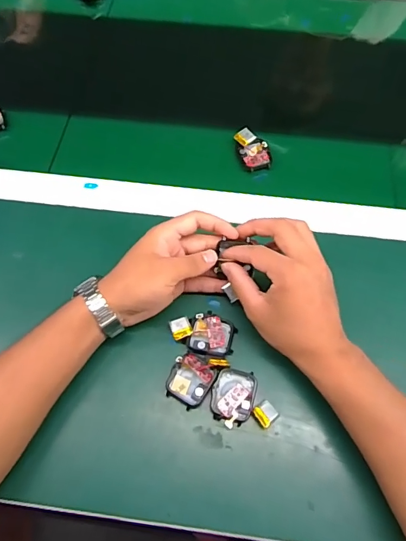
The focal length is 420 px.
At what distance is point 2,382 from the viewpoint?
335mm

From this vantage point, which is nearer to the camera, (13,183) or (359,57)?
(13,183)

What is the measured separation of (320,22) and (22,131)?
1.752 feet

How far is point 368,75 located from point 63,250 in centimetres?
98.7

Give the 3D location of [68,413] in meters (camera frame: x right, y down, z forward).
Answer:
(-0.121, 0.129, 0.374)

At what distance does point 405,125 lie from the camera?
1.087 m

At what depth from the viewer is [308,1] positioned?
698 millimetres

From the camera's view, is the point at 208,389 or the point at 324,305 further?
the point at 208,389

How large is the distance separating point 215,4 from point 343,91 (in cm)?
55.5

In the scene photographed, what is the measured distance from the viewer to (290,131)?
1.143 m

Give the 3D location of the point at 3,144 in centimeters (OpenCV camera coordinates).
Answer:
(-24.9, -15.8, 51.9)

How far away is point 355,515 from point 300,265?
0.691 feet

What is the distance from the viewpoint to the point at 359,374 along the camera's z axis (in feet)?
1.101

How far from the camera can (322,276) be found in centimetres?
34.5

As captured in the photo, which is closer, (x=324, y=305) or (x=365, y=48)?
(x=324, y=305)

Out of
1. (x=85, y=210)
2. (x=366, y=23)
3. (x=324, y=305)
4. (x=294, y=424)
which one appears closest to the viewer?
(x=324, y=305)

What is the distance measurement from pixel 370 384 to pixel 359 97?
1.004m

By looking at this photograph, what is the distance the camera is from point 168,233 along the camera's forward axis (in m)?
0.384

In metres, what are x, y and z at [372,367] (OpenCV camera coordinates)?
(0.140, 0.081, 0.344)

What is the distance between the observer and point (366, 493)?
34.5 cm

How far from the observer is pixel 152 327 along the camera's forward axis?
404mm

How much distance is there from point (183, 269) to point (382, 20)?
0.979m

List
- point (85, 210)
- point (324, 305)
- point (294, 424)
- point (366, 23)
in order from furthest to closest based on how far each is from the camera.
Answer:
point (366, 23) → point (85, 210) → point (294, 424) → point (324, 305)
